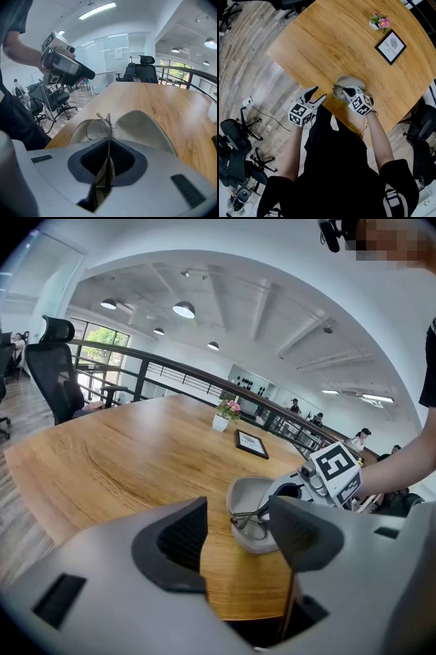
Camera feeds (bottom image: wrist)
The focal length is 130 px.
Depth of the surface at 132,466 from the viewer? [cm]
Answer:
Estimated at 24.4 cm.
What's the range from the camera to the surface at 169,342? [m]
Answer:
It's roughly 5.544 m from the lens.
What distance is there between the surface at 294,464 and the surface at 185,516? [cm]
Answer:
The distance is about 66.7 cm.
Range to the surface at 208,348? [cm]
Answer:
Looks like 541.2 cm.
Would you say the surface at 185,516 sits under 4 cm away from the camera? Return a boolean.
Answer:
False
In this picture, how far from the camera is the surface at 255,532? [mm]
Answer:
Roughly 184 mm from the viewpoint.
